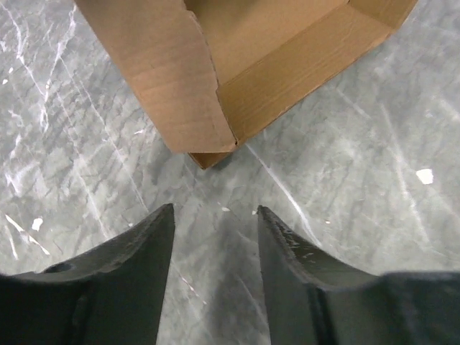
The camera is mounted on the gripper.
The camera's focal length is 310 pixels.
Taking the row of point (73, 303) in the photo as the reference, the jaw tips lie above it.
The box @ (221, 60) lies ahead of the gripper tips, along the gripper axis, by 126 millimeters.
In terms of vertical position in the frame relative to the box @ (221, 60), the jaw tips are further down.
